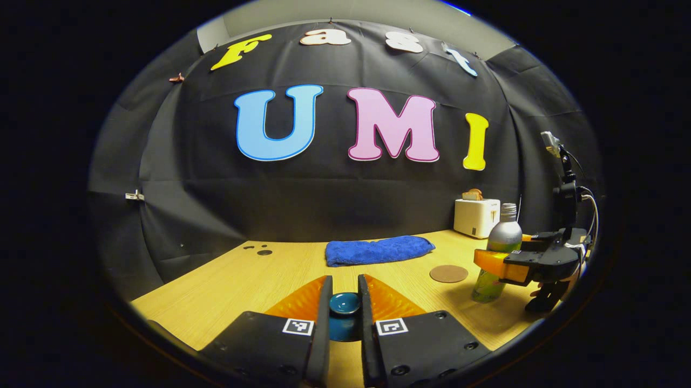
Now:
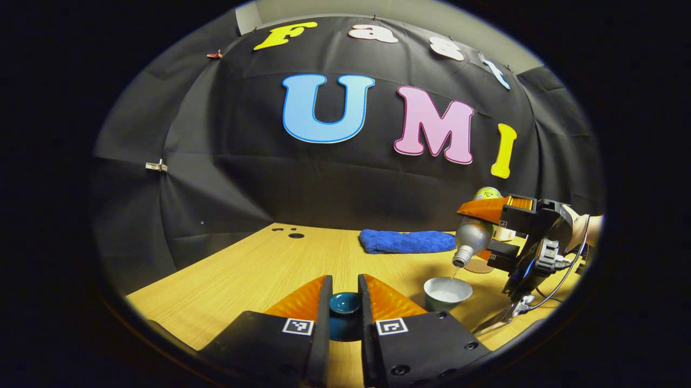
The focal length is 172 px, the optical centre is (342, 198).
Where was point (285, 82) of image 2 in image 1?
[236, 102]
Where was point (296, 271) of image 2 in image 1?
[253, 289]
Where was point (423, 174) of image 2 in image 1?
[385, 178]
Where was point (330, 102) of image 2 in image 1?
[279, 116]
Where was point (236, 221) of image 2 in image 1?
[212, 241]
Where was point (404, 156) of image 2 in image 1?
[361, 162]
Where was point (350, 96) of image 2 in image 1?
[298, 108]
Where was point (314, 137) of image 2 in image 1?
[267, 155]
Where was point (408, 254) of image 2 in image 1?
[372, 265]
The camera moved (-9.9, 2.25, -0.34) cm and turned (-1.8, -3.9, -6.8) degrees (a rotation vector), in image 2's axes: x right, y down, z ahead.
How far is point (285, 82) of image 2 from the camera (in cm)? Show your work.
In image 1: (236, 102)
Lens distortion: too large to triangulate
Depth by eye ≈ 48.3 cm
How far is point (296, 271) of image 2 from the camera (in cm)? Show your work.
In image 1: (253, 289)
Lens distortion: too large to triangulate
Depth by eye ≈ 30.0 cm
